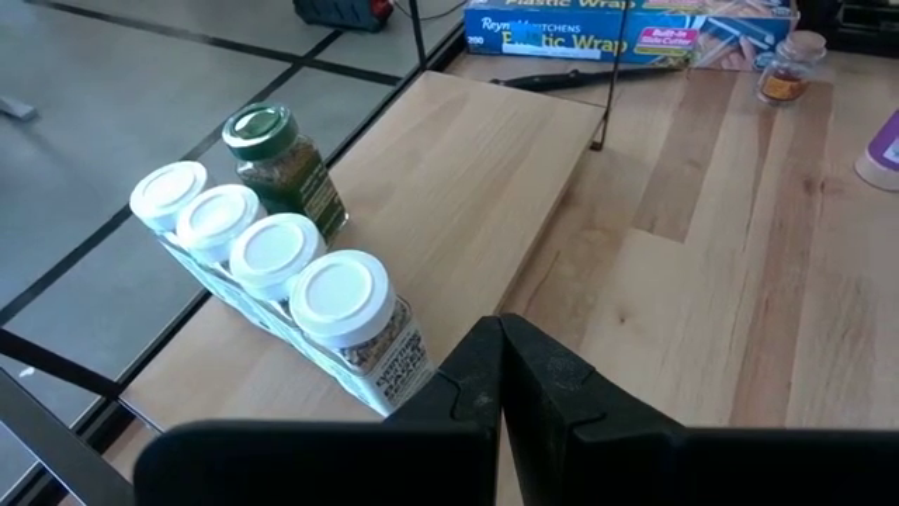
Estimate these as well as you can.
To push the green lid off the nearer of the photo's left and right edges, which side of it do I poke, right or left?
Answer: right
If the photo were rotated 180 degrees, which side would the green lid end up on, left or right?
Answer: right
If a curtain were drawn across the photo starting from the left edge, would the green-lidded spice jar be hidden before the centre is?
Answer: yes
